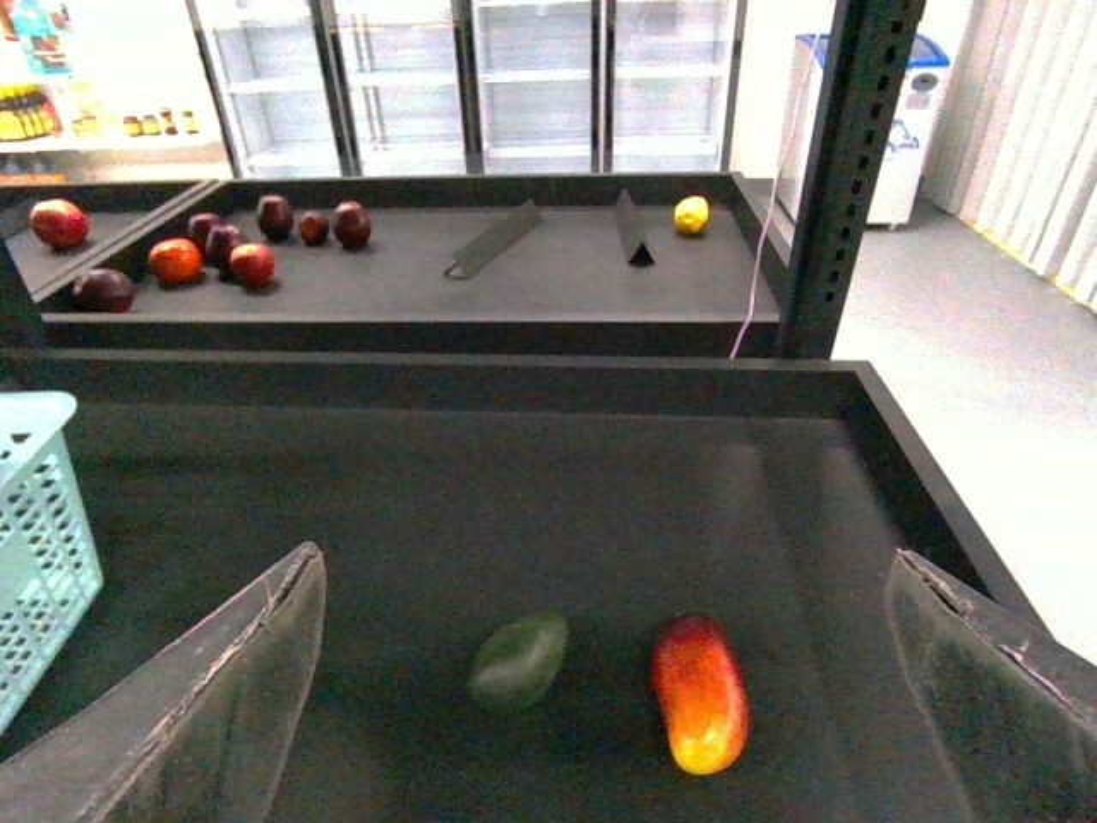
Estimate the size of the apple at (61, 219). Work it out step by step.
True size ~ 9.8 cm
Edge pixels: (41, 240), (75, 206)
Size in pixels = sqrt((75 - 41)**2 + (240 - 206)**2) = 48 px
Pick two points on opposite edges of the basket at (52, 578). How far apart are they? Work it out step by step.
True size ~ 21.9 cm
Edge pixels: (51, 393), (51, 662)
Size in pixels = 662 - 393 = 269 px
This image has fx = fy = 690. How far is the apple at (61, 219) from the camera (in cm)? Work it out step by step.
Distance = focal length * true size / size in pixels = 690 * 9.8 / 48 = 140.9 cm
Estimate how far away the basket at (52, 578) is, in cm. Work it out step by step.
Distance = focal length * true size / size in pixels = 690 * 21.9 / 269 = 56.2 cm
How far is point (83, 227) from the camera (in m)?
1.432
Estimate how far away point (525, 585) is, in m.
0.627
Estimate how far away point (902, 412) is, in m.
0.752
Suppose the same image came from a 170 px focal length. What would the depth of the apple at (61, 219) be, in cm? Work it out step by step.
Distance = focal length * true size / size in pixels = 170 * 9.8 / 48 = 34.7 cm
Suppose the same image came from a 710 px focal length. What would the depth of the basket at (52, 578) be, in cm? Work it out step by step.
Distance = focal length * true size / size in pixels = 710 * 21.9 / 269 = 57.8 cm
